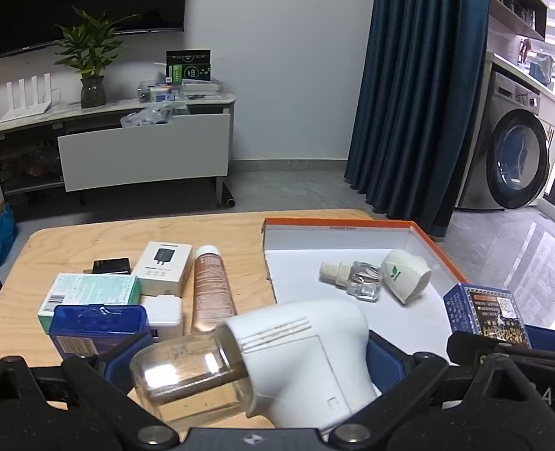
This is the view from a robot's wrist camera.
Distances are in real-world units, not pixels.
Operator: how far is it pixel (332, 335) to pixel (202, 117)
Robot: roughly 107.7 centimetres
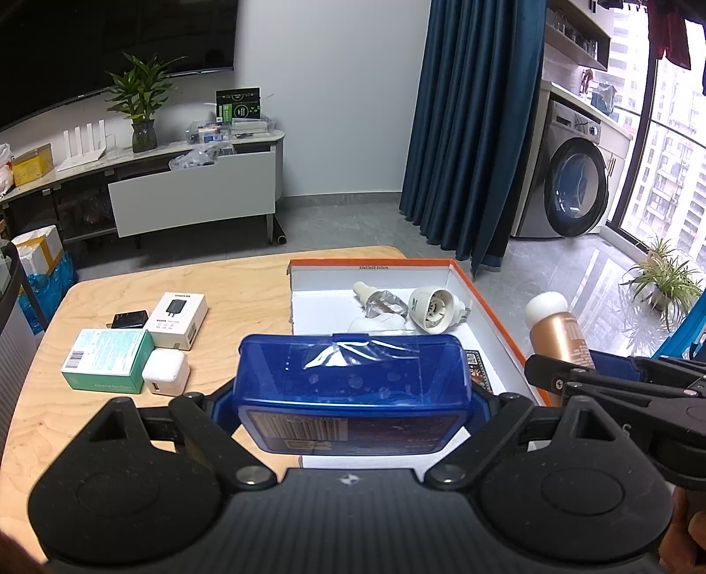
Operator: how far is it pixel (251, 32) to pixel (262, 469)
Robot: roughly 159.5 centimetres
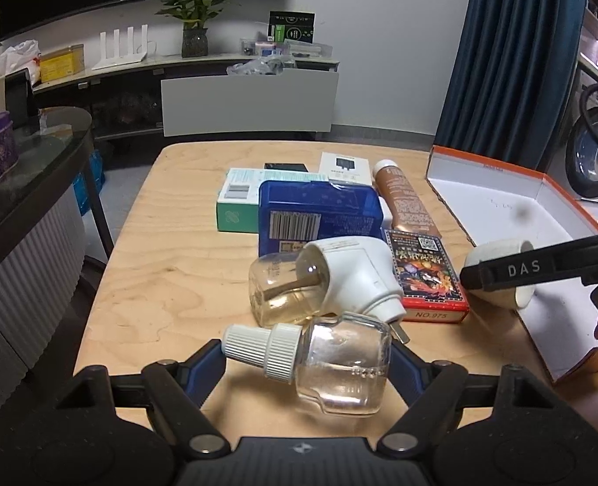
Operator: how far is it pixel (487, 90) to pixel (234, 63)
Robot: roughly 108.3 centimetres
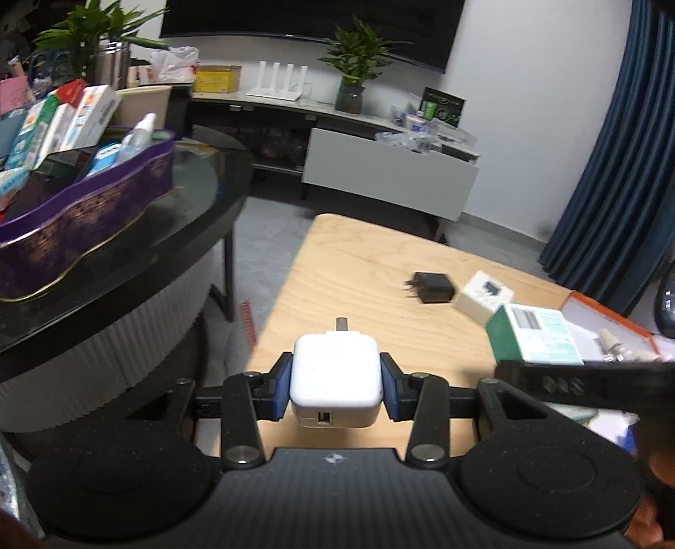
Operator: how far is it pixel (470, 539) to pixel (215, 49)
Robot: roughly 174.9 centimetres
